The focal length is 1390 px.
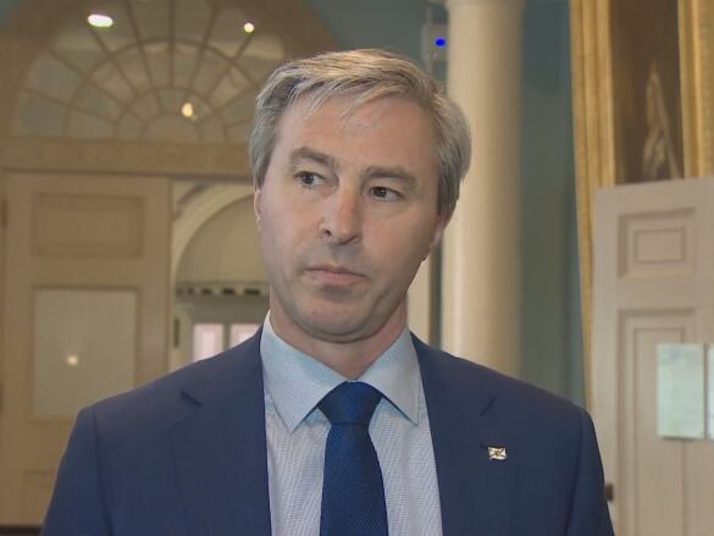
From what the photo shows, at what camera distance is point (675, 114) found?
6.83 metres

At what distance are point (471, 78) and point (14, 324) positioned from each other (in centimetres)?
428

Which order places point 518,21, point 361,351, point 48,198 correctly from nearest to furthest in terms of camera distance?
point 361,351 → point 518,21 → point 48,198

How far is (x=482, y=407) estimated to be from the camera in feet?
6.41

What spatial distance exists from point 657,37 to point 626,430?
199cm

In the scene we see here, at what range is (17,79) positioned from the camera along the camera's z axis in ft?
36.7

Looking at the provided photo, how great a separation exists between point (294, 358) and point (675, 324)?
4.69 m

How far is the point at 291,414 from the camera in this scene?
187 centimetres

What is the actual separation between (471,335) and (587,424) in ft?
24.3

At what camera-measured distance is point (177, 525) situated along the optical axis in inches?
69.6

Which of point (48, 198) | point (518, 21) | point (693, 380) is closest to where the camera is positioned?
point (693, 380)

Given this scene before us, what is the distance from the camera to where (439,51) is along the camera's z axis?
11.5 meters

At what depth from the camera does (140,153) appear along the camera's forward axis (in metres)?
11.4

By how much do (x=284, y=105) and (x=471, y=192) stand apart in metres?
7.57

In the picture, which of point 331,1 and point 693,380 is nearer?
point 693,380

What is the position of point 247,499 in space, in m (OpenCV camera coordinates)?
(-0.14, 0.30, 1.78)

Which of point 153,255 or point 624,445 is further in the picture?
point 153,255

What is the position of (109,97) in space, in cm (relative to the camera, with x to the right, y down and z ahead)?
(-203, -140, 1140)

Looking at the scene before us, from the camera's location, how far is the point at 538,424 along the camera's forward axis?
1.95m

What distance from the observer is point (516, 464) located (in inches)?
74.4

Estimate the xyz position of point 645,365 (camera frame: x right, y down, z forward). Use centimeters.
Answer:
(134, 45, 649)

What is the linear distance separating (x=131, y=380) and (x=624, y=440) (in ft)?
18.5

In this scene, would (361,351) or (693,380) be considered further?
(693,380)
